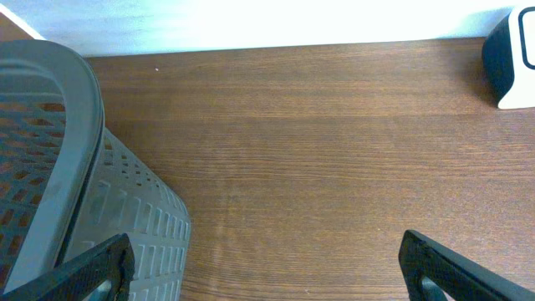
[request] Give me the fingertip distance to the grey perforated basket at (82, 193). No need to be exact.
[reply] The fingertips are 11 centimeters from the grey perforated basket at (82, 193).
